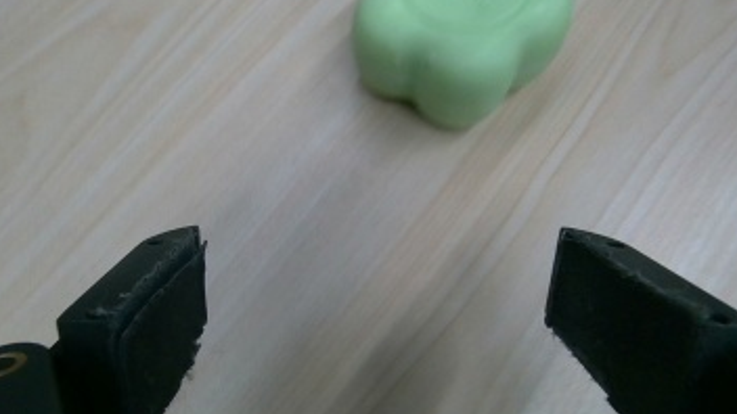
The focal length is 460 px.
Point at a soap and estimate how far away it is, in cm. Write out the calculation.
Pixel: (463, 36)
Endpoints: (354, 51), (557, 51)
Size in pixels = 557 − 354 = 203 px
True size ≈ 6.0 cm
Depth = focal length × true size ÷ size in pixels = 460 × 6.0 ÷ 203 = 13.6 cm
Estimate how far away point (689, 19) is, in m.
0.161
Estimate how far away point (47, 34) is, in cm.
18.0
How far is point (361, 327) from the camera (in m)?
0.139
